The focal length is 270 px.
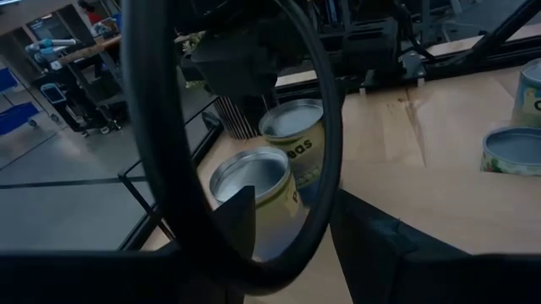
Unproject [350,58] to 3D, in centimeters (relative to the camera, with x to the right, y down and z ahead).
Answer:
(5.5, -6.8, 19.3)

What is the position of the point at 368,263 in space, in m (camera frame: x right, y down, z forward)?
(0.026, 0.029, 0.073)

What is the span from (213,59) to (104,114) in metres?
3.92

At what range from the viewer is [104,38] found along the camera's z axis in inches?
125.76

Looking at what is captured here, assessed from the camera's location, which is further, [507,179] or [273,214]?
[507,179]

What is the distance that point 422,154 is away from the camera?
37.9cm

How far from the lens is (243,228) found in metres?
0.08

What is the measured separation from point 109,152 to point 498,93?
3.37 metres

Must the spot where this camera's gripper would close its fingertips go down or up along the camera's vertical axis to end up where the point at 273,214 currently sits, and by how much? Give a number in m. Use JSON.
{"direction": "down", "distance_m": 0.028}

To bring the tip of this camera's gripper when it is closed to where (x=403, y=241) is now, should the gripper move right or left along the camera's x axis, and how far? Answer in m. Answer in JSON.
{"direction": "right", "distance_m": 0.021}

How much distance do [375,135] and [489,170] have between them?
180 mm

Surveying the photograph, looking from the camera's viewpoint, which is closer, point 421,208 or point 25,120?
point 421,208

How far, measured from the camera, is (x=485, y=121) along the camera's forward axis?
15.48 inches

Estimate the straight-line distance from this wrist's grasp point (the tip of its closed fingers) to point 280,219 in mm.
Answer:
119

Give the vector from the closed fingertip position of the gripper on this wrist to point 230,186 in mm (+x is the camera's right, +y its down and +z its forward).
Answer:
(-44, 6, 110)

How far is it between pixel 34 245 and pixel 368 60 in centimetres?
265.6

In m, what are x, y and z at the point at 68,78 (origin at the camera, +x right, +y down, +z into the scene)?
(-2.423, -0.899, 3.223)

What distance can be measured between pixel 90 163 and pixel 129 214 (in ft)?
4.58

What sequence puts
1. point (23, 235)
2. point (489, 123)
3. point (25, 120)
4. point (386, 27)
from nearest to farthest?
point (386, 27) < point (489, 123) < point (23, 235) < point (25, 120)

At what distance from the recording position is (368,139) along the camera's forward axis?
17.39 inches

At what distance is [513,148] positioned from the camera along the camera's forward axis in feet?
0.91

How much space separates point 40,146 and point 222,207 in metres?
5.14

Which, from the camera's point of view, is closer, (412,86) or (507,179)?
(507,179)

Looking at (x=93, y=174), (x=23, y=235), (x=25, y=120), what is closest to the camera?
(x=23, y=235)

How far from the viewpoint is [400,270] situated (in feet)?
0.19

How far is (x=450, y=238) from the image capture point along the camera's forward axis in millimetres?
229

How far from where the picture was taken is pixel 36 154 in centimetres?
374.5
